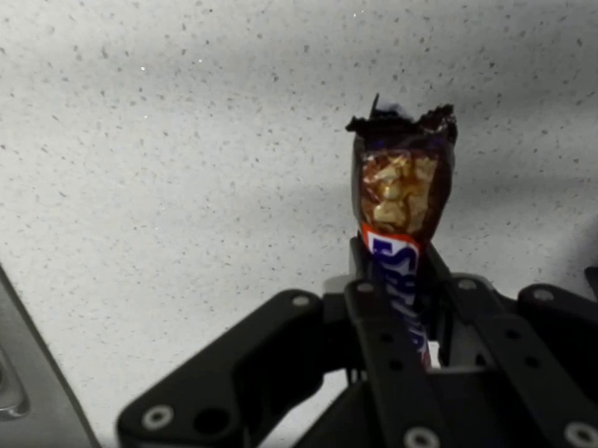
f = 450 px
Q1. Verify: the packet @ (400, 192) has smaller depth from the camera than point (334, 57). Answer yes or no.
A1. Yes

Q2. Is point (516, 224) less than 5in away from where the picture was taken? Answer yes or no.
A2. No

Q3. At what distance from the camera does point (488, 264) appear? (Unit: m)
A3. ~0.288m

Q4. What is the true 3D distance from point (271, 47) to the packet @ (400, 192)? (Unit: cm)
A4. ~11.2cm

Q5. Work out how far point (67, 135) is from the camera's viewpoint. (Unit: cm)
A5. ~24.2cm

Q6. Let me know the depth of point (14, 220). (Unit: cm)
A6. ~27.7cm

